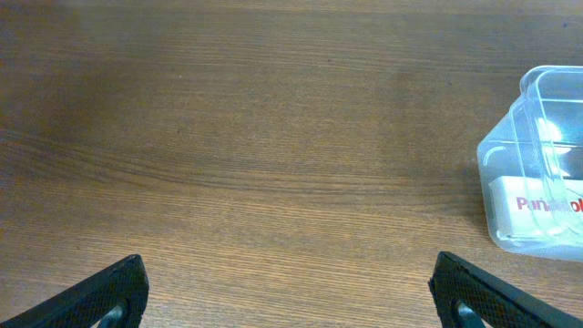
Tell me the distance from the viewpoint to the point at (214,56).
Answer:
38.3 centimeters
Tell me the distance from the viewpoint to the point at (506,53).
Answer:
35.5 centimeters
Tell me the distance from the viewpoint to the point at (122,251).
Answer:
28.2 centimeters
Tell me the distance from the viewpoint to the point at (284,113).
Answer:
33.8 centimeters
